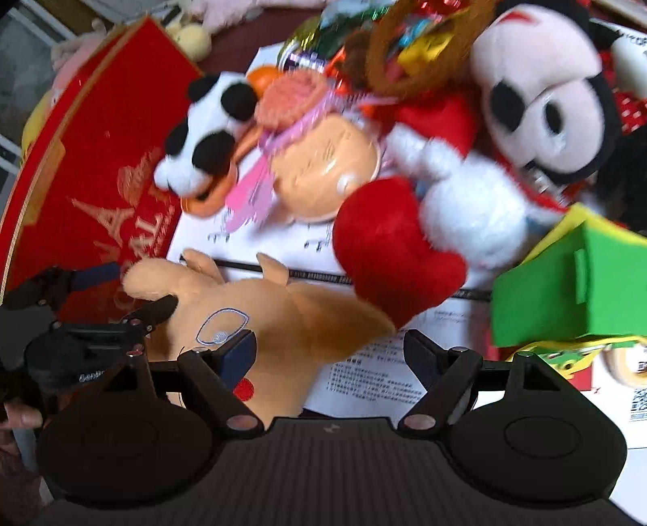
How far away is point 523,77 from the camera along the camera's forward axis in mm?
99

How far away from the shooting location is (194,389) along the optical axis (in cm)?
7.1

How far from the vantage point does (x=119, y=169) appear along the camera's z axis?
28.5 cm

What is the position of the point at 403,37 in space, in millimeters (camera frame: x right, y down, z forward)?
(69, -222, 228)

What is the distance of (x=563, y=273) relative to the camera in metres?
0.11

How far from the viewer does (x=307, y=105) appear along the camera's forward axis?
263mm

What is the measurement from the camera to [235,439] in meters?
0.05

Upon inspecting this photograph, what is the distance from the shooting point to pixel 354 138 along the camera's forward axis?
235mm

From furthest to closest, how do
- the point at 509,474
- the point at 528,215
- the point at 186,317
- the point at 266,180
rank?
the point at 266,180, the point at 186,317, the point at 528,215, the point at 509,474

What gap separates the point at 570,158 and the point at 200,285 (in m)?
0.26

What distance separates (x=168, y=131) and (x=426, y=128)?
340mm

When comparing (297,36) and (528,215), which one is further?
(297,36)

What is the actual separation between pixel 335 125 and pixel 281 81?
129mm

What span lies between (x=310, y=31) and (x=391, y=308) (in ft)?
1.28

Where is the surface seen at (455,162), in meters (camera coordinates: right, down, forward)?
(0.072, -0.060, 0.159)

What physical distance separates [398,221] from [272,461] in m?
0.17

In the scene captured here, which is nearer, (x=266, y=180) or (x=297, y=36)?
(x=266, y=180)

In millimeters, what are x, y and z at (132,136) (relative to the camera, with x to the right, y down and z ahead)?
(-246, -158, 288)

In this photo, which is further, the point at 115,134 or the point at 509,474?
the point at 115,134

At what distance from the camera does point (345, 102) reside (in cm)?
25.1

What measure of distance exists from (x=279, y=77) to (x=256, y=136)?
0.08m

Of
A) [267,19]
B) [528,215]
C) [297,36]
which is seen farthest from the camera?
[267,19]

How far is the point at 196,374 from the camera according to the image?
0.249 feet
